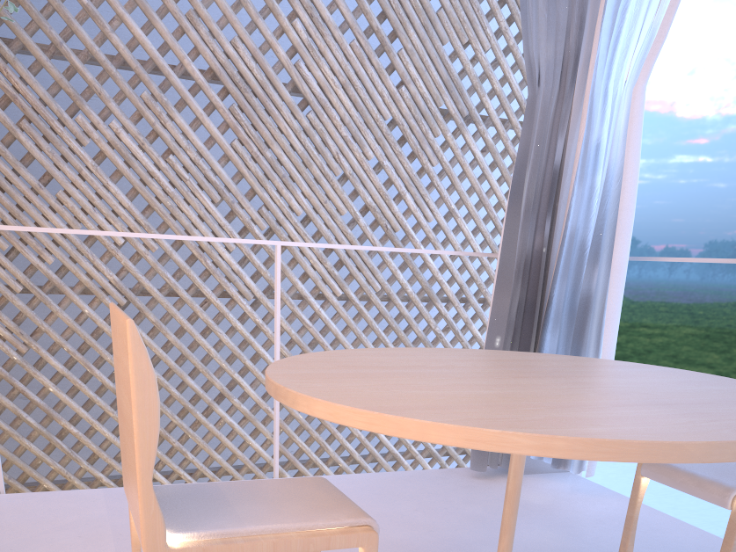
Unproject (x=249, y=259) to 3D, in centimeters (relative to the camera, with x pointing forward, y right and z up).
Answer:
(326, -49, 6)

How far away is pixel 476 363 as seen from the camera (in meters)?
0.99

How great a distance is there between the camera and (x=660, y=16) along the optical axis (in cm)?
154

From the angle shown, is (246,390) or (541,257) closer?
(541,257)

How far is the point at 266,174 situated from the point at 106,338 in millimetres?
1563

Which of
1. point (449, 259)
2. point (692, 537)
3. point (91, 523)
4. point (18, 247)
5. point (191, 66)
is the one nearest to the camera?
point (91, 523)

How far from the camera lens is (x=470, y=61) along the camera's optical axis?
3714 millimetres

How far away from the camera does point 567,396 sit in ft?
2.49

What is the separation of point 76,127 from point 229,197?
591 mm

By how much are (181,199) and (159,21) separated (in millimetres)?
562

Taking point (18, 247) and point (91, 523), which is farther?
point (18, 247)

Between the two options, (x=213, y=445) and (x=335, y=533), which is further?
(x=213, y=445)

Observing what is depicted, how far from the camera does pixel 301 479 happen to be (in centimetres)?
83

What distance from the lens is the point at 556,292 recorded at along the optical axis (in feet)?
5.45

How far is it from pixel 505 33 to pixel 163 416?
256cm

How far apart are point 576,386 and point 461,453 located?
324 centimetres

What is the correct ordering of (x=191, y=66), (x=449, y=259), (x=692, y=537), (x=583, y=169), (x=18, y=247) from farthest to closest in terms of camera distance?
(x=449, y=259)
(x=191, y=66)
(x=18, y=247)
(x=583, y=169)
(x=692, y=537)

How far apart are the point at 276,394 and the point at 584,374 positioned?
41 centimetres

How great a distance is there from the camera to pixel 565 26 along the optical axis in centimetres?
168

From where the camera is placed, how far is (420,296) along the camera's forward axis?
12.2 ft

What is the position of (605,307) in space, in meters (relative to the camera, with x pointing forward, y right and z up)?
(1.58, 0.48, -0.06)

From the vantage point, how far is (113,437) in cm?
297

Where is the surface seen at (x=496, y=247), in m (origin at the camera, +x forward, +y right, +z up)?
(3.84, 0.62, 0.12)
